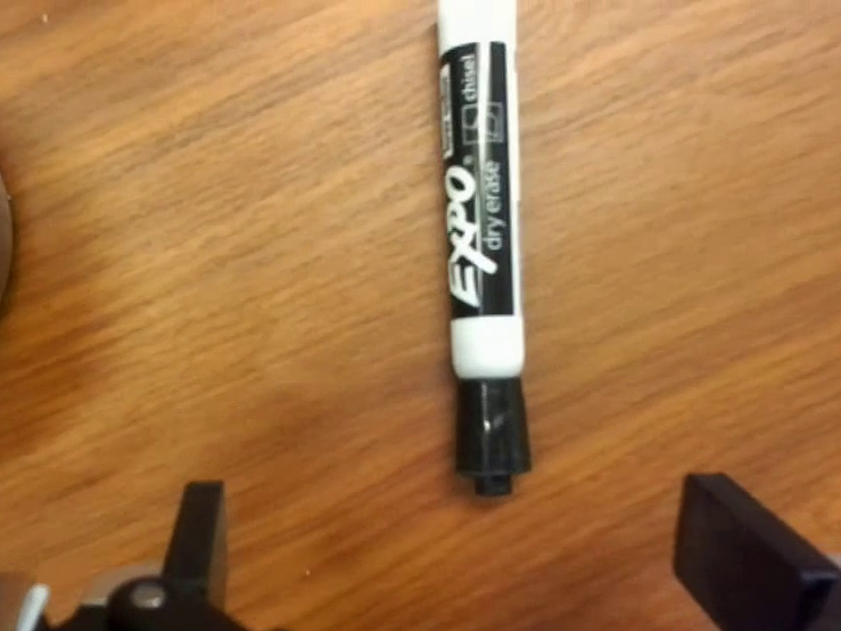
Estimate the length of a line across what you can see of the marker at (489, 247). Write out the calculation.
Physical span ≈ 1.7 cm
Opposite edges: (447, 249), (518, 247)
Apparent span = √((518 - 447)² + (249 - 247)²) = 71 px
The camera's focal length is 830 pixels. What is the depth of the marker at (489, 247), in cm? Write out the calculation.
Depth = focal length × physical span / apparent span = 830 × 1.7 / 71 = 19.9 cm
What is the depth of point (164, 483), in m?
0.224
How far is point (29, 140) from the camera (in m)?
0.224
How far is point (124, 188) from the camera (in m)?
0.222
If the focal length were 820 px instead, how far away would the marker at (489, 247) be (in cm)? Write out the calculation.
Depth = focal length × physical span / apparent span = 820 × 1.7 / 71 = 19.6 cm
